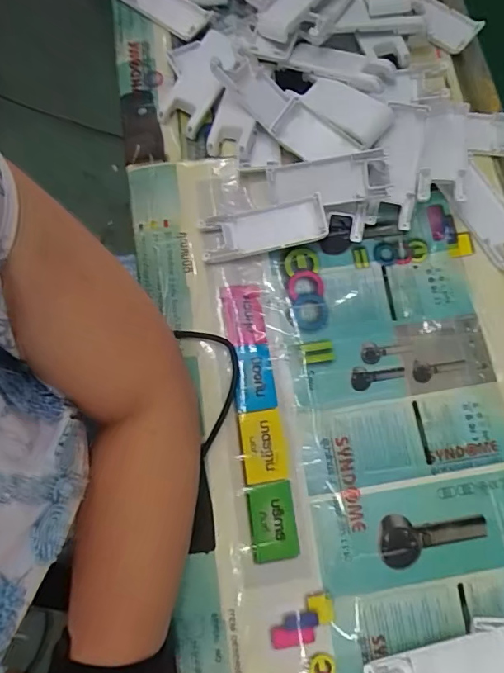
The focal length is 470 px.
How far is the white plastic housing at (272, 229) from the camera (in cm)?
39.7
